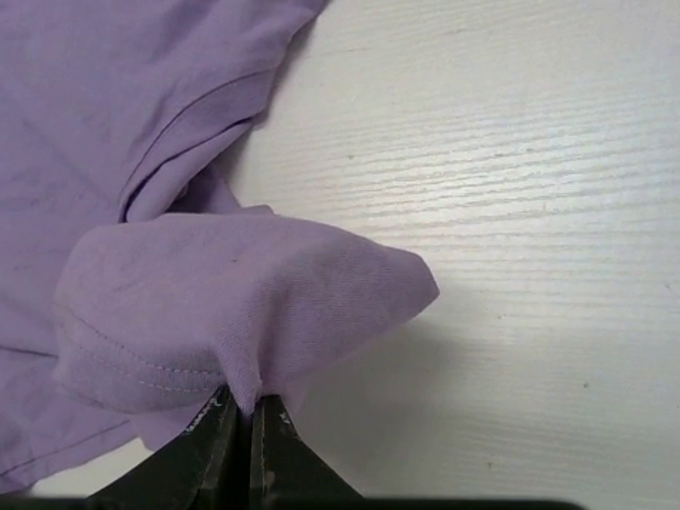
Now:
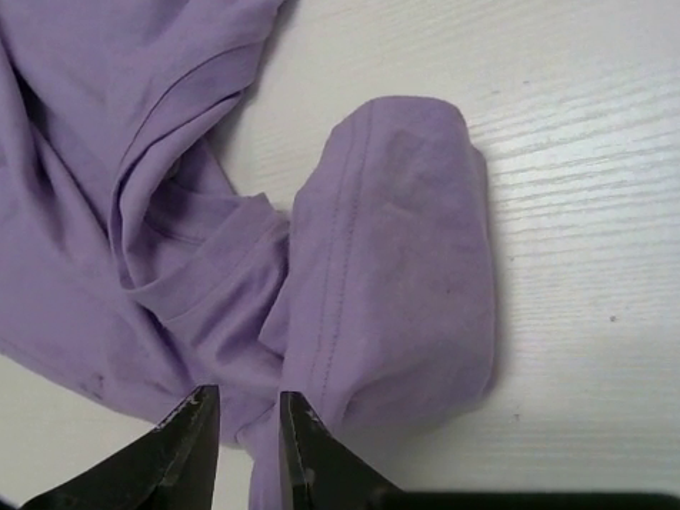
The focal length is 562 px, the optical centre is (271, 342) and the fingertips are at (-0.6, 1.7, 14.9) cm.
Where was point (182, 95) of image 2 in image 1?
[195, 117]
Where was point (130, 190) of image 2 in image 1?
[140, 206]
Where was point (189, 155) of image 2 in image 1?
[199, 175]
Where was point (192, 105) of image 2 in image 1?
[204, 127]
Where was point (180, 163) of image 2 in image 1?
[189, 184]
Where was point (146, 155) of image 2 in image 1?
[158, 172]
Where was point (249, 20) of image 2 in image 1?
[265, 47]
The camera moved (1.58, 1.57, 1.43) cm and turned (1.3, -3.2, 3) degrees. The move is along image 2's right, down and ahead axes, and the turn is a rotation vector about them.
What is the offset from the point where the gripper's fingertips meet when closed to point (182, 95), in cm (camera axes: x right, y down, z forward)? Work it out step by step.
Match in image 1: (195, 117)
Lens distortion: small
Corrected for the turn = (195, 117) rotated by (-1.3, 3.2, -3) degrees = (216, 136)
Parallax in y = 136 - 95 = 41 px
Pixels from centre = 136 - 342 = -206 px
Depth = (focal length * move down - pixels from centre * move ahead) / parallax = (562 * 1.57 - (-206) * 1.43) / 41 = (882.34 - (-294.58)) / 41 = 1176.92 / 41 = 28.7 cm
Right of the camera = (x - centre x) * depth / focal length = (182 - 271) * 28.7 / 562 = -4.5 cm
Down from the camera = (y - centre y) * depth / focal length = (95 - 342) * 28.7 / 562 = -12.6 cm
From the fingertips = (right, down, depth) - fingertips = (-4.5, -12.6, 28.7) - (-0.6, 1.7, 14.9) = (-3.9, -14.3, 13.8) cm
Is that point where the fingertips would close? no
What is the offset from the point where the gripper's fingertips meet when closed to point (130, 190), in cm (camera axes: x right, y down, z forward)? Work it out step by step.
Match in image 1: (140, 206)
Lens distortion: small
Corrected for the turn = (140, 206) rotated by (-1.3, 3.2, -3) degrees = (167, 227)
Parallax in x = 167 - 130 = 37 px
Pixels from centre = 167 - 271 = -104 px
Depth = (focal length * move right - pixels from centre * move ahead) / parallax = (562 * 1.58 - (-104) * 1.43) / 37 = (887.96 - (-148.72)) / 37 = 1036.68 / 37 = 28.0 cm
Right of the camera = (x - centre x) * depth / focal length = (130 - 271) * 28.0 / 562 = -7.0 cm
Down from the camera = (y - centre y) * depth / focal length = (190 - 342) * 28.0 / 562 = -7.6 cm
From the fingertips = (right, down, depth) - fingertips = (-7.0, -7.6, 28.0) - (-0.6, 1.7, 14.9) = (-6.4, -9.3, 13.1) cm
Is that point where the fingertips would close? no
